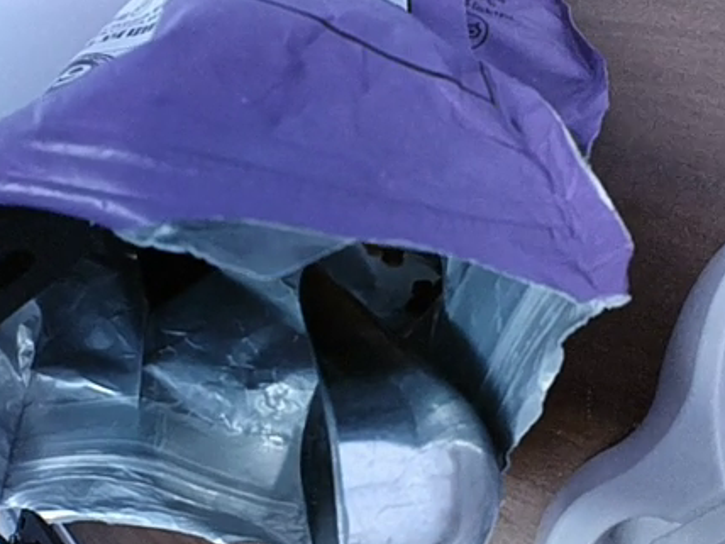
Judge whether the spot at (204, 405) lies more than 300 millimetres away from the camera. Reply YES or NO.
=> NO
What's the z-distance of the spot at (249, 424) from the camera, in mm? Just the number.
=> 138
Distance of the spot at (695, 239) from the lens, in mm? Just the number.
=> 200
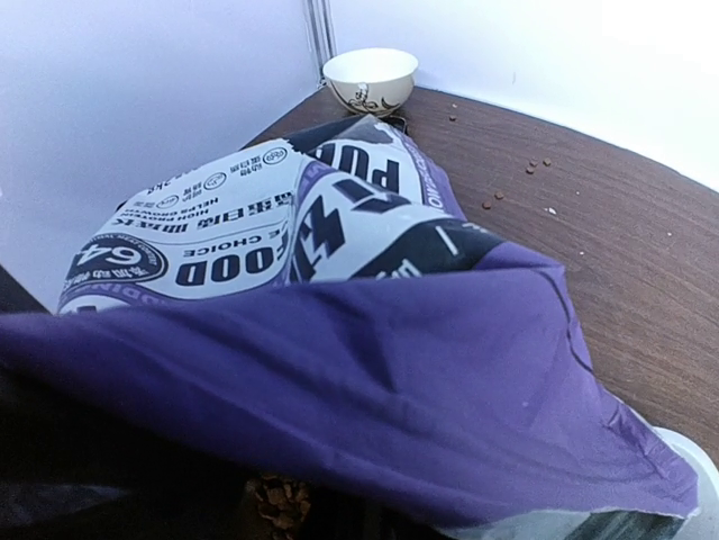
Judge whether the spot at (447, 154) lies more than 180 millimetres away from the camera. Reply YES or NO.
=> YES
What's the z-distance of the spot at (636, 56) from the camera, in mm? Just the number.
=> 328
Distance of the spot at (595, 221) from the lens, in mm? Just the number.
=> 326
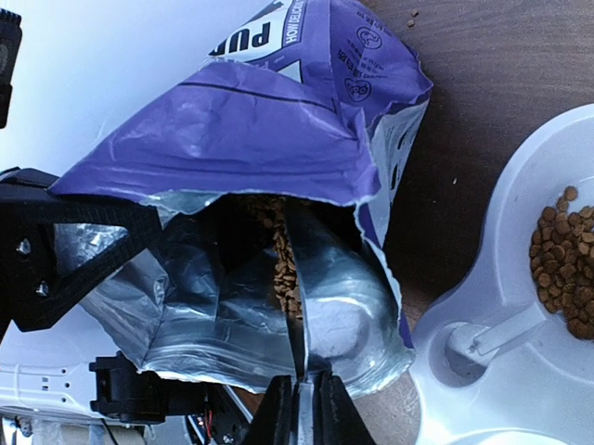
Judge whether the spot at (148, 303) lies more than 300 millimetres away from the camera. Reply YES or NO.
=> NO
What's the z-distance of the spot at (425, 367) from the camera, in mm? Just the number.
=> 142
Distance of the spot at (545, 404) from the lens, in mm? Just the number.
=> 92
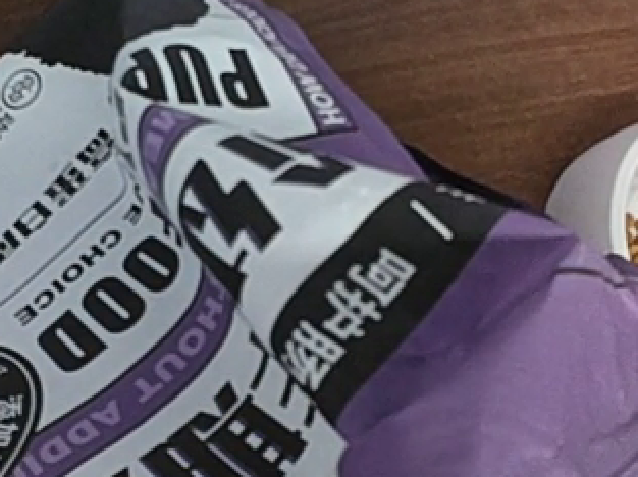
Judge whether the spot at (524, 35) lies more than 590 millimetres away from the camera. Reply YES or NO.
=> NO
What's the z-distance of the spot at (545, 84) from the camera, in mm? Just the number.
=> 368
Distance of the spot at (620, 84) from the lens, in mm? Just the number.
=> 372
